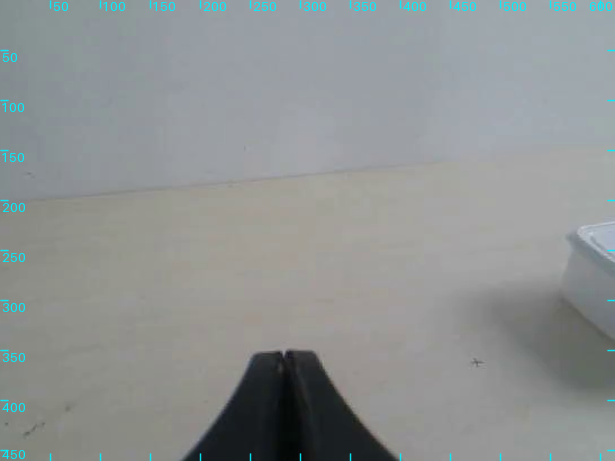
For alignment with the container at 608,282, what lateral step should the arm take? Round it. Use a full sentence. The off-center distance of the container at 608,282 from the gripper centerline is 27 cm to the right.
